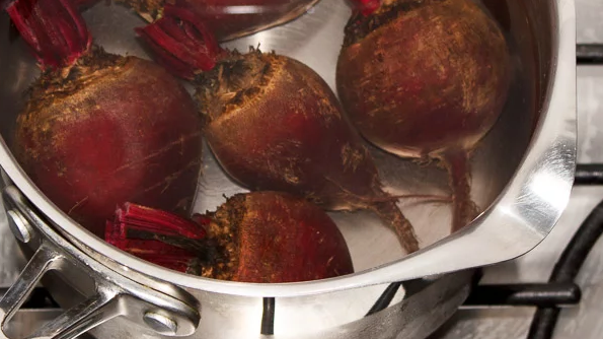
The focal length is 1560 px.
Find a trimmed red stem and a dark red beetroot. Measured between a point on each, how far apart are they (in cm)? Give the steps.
Trimmed red stem: pixel (155, 235), depth ~ 50.5 cm
Dark red beetroot: pixel (417, 58), depth ~ 53.1 cm
Gap across the image ~ 10.5 cm
Depth gap = 53.1 - 50.5 = 2.6 cm
Total distance = sqrt(gap across the image**2 + depth gap**2) = sqrt(10.5**2 + 2.6**2) = 10.8 cm
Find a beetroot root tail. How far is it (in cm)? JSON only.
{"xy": [461, 191], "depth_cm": 52.8}
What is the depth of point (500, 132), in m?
0.527
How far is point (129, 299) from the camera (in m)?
0.453
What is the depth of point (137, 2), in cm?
55.4
